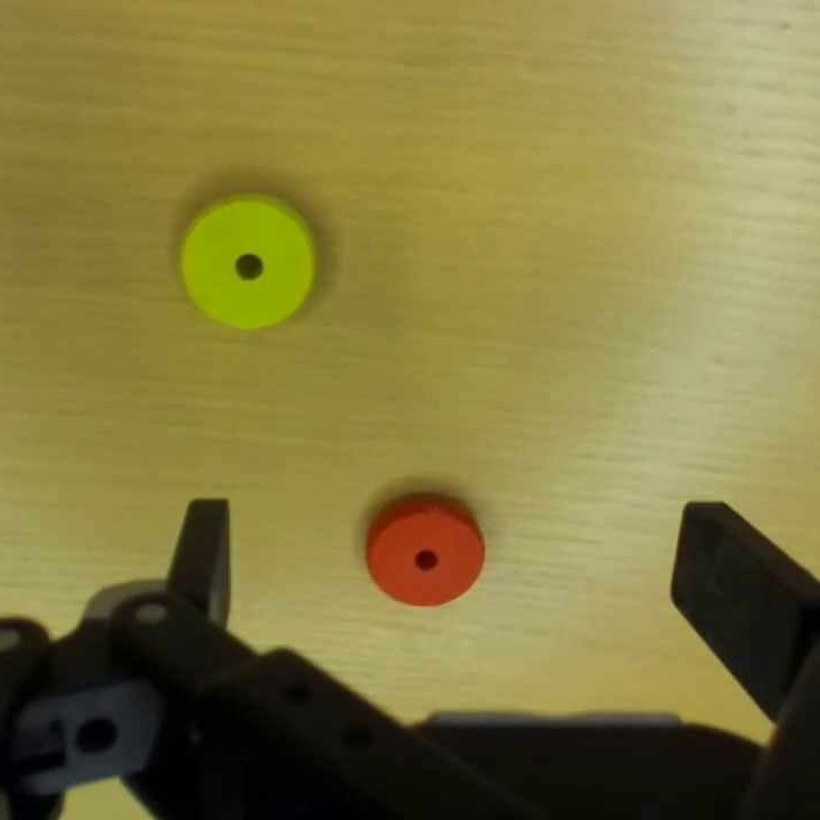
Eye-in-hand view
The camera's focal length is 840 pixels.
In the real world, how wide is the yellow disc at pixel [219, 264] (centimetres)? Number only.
3.7

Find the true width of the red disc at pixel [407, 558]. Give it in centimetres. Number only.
3.7

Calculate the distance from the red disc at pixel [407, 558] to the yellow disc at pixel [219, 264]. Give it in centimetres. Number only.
10.9

